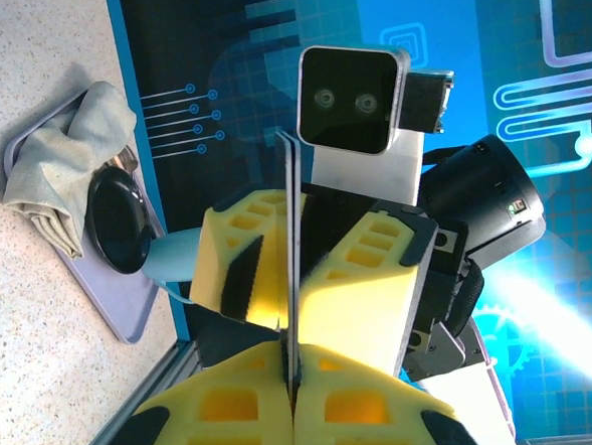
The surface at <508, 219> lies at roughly 8.8in from the camera.
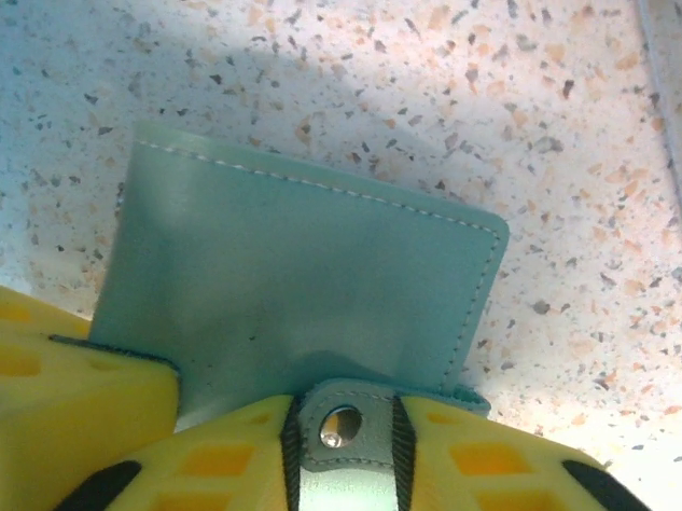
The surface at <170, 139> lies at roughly 2.6in from the camera.
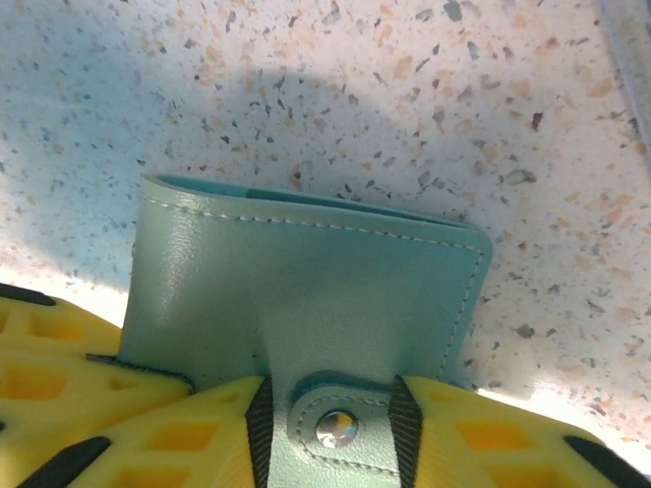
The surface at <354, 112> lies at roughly 3.8in from the camera.
